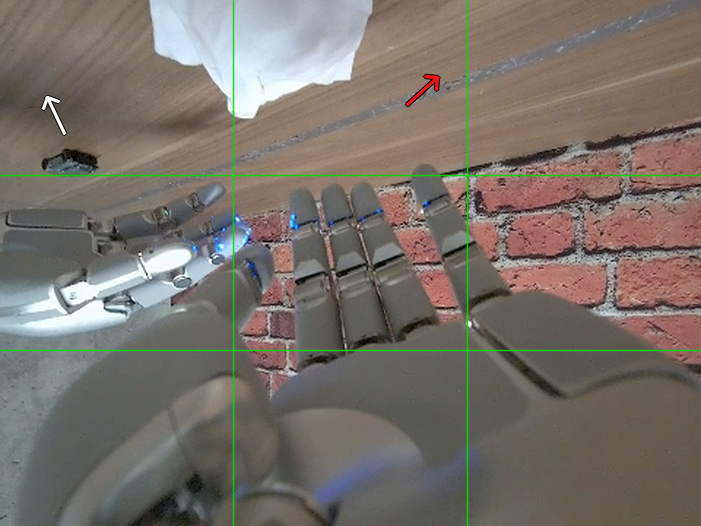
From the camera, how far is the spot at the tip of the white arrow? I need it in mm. 238
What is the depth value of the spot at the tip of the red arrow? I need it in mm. 274
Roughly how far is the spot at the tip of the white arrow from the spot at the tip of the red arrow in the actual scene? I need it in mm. 306
